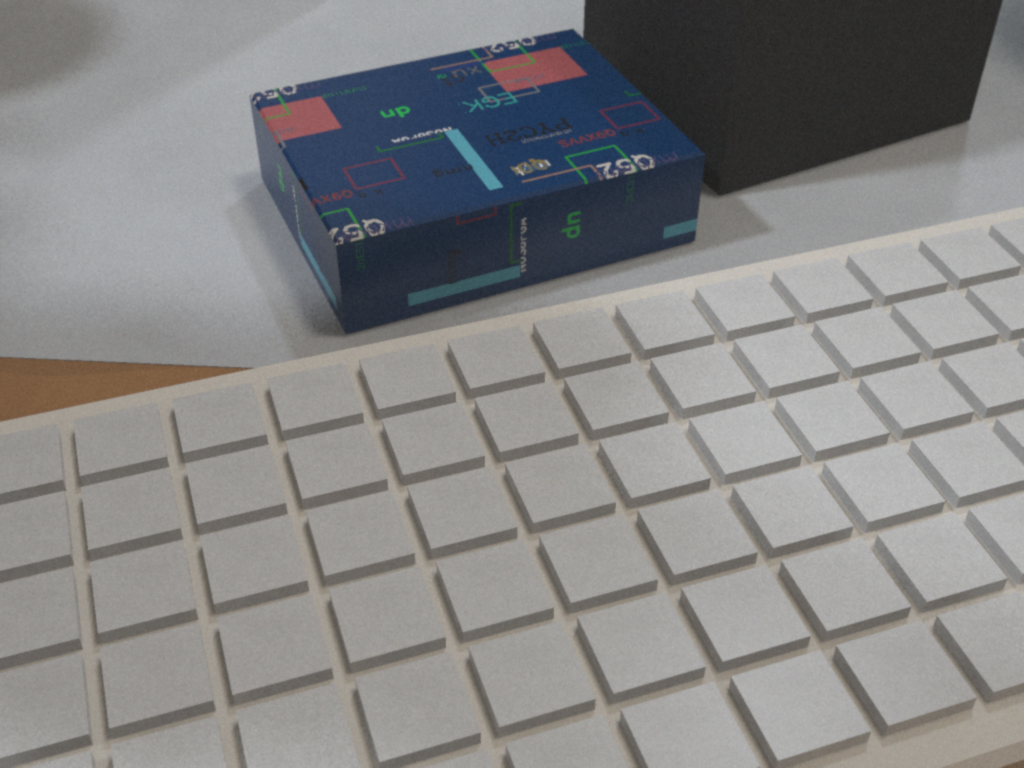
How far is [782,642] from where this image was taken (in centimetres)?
20.7

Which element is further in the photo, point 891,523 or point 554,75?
point 554,75

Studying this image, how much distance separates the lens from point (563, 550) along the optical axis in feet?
0.726

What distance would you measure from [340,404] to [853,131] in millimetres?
174

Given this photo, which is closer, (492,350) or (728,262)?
(492,350)

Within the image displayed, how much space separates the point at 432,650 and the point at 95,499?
70 millimetres

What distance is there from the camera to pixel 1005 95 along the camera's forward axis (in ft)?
1.235

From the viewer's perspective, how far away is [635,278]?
309 millimetres

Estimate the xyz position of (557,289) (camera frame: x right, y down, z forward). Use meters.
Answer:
(0.011, -0.023, 0.305)

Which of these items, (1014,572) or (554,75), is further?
(554,75)

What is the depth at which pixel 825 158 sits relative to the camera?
0.345m

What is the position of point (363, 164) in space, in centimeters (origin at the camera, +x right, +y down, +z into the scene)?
(-3.5, -5.2, 29.7)

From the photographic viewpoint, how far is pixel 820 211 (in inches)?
13.01

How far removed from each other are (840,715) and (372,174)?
163 mm

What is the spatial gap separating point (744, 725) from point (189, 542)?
102mm

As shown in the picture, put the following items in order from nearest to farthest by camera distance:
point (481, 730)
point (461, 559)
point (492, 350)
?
1. point (481, 730)
2. point (461, 559)
3. point (492, 350)

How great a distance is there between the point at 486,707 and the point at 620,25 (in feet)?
0.715

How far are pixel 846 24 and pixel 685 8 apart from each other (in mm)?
41

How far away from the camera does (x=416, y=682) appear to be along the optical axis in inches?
7.90

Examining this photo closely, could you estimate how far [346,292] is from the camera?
0.283 metres

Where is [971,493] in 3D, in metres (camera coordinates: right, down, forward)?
(0.084, 0.020, 0.232)

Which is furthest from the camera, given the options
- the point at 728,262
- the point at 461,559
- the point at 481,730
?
the point at 728,262

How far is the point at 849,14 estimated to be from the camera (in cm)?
31.6
